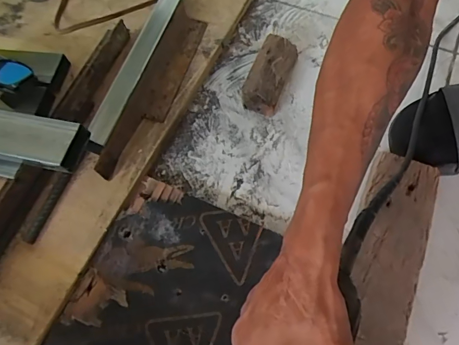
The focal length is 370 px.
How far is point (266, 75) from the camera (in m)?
0.493
